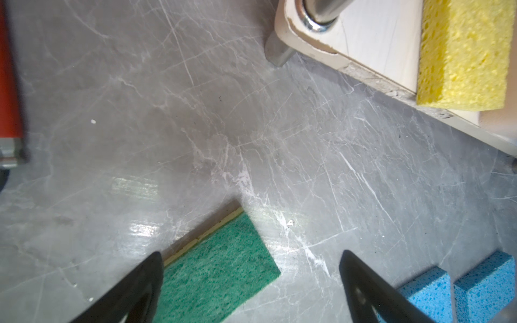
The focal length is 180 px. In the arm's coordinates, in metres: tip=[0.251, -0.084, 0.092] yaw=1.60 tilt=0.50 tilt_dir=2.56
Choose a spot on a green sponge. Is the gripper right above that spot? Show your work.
Green sponge: pixel (214, 277)
Going straight down, the gripper lands at: (230, 216)
Offset right in the picture ≈ -0.014 m
Offset up in the picture ≈ -0.047 m
Picture right, in the arm's axes = (cos(yaw), sin(yaw)) = (cos(1.60), sin(1.60)) = (-0.029, 1.000)
Picture up, in the arm's axes = (-sin(yaw), cos(yaw)) = (-1.000, -0.029)
Move = offset right * picture right + offset up * picture up = -0.014 * (-0.029, 1.000) + (-0.047) * (-1.000, -0.029) = (0.047, -0.013) m
New position = tip + move = (0.251, -0.084) + (0.047, -0.013) = (0.298, -0.097) m
Distance to move = sqrt(0.047^2 + (-0.013)^2) = 0.049 m
Lined up (within 0.02 m)? 0.049 >= 0.02, so no
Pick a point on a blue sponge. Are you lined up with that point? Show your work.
Blue sponge: pixel (426, 292)
Going straight down, the gripper lands at: (230, 216)
Offset right in the picture ≈ 0.262 m
Offset up in the picture ≈ -0.126 m
Picture right, in the arm's axes = (cos(yaw), sin(yaw)) = (cos(1.60), sin(1.60)) = (-0.029, 1.000)
Picture up, in the arm's axes = (-sin(yaw), cos(yaw)) = (-1.000, -0.029)
Move = offset right * picture right + offset up * picture up = 0.262 * (-0.029, 1.000) + (-0.126) * (-1.000, -0.029) = (0.118, 0.266) m
New position = tip + move = (0.251, -0.084) + (0.118, 0.266) = (0.369, 0.182) m
Distance to move = sqrt(0.118^2 + 0.266^2) = 0.291 m
Lined up (within 0.02 m)? 0.291 >= 0.02, so no
